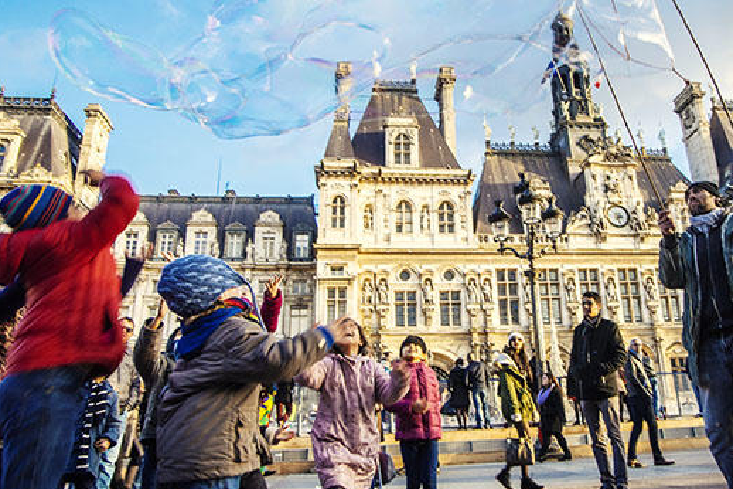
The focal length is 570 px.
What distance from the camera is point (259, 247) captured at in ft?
108

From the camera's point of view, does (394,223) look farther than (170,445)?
Yes

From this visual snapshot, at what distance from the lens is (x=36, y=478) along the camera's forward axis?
2556mm

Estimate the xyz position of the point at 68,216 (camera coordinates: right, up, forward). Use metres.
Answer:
(-1.40, 0.14, 3.02)

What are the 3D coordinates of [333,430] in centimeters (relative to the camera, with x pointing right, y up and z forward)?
(-20, -131, 423)

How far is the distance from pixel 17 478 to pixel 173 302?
854mm

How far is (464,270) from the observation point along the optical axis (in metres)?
28.6

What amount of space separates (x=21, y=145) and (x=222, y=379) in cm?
3763

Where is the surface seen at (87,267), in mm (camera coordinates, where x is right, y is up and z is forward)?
(-1250, -98, 2875)

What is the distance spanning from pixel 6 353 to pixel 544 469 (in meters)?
7.99

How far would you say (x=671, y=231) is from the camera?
13.2 feet

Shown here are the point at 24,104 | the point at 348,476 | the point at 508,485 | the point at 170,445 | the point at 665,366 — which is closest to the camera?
the point at 170,445

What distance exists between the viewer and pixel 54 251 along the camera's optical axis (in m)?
2.82

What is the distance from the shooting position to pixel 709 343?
369 centimetres

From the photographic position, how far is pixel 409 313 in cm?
2813

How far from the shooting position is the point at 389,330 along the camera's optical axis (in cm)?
2729

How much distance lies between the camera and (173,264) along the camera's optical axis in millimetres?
2938

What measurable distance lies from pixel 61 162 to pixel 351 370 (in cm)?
3615

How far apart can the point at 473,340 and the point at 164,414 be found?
25.4 metres

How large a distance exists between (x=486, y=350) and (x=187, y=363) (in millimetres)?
25285

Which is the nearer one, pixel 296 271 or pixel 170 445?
pixel 170 445

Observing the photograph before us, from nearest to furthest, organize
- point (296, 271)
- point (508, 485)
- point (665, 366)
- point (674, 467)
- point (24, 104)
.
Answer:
point (508, 485) → point (674, 467) → point (665, 366) → point (296, 271) → point (24, 104)

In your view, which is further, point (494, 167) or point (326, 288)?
point (494, 167)
